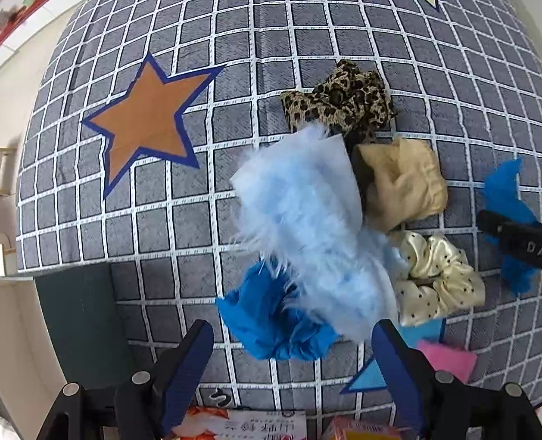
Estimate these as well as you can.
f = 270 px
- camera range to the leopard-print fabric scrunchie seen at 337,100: 17.5cm.
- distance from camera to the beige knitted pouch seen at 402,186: 16.0cm.
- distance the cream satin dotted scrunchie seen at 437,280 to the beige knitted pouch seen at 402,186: 8.5cm.
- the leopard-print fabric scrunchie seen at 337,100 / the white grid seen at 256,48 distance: 11.0cm.
